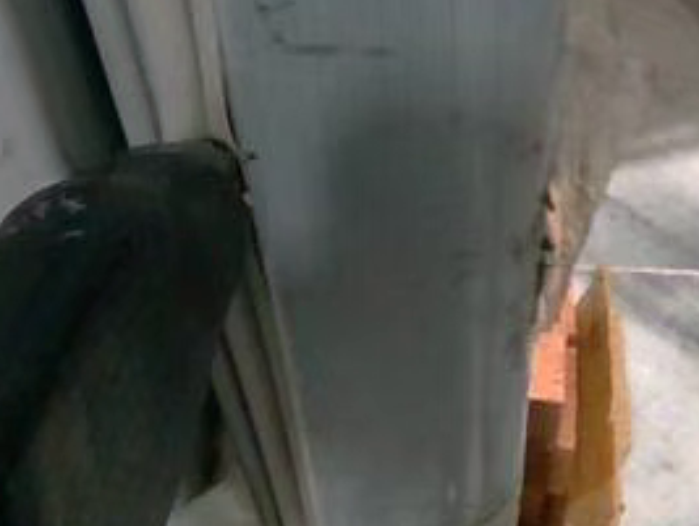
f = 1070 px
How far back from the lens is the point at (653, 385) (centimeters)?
100.4 centimeters.

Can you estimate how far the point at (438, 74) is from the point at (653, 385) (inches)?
38.0 inches.

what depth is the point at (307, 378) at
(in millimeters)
128 millimeters.

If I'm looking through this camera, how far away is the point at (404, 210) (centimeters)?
10.4 centimeters.

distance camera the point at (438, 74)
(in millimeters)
91 millimeters.

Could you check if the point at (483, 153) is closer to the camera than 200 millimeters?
Yes.

